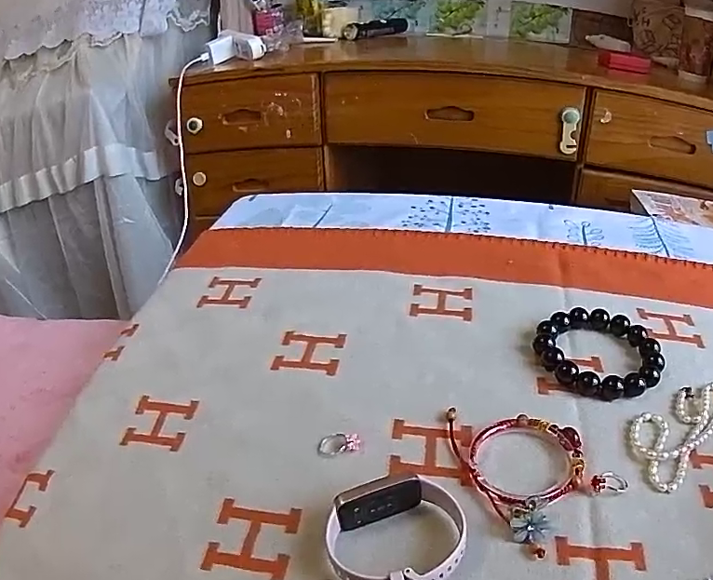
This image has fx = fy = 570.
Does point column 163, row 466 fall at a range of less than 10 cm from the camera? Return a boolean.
False
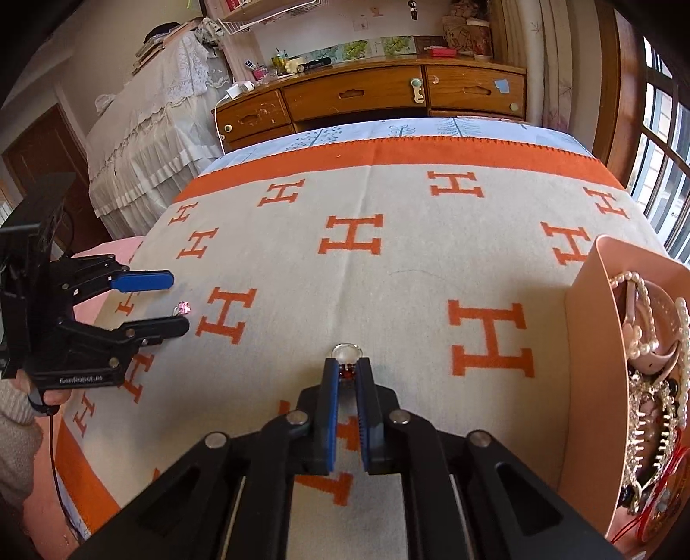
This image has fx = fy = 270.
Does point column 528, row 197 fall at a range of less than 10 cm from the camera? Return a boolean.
False
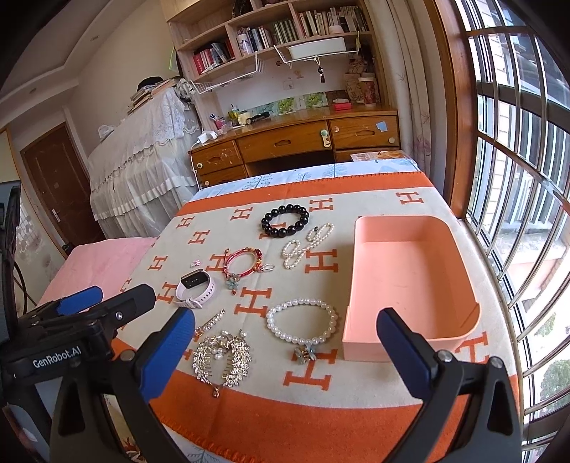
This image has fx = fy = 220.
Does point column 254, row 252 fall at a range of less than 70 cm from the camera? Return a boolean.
True
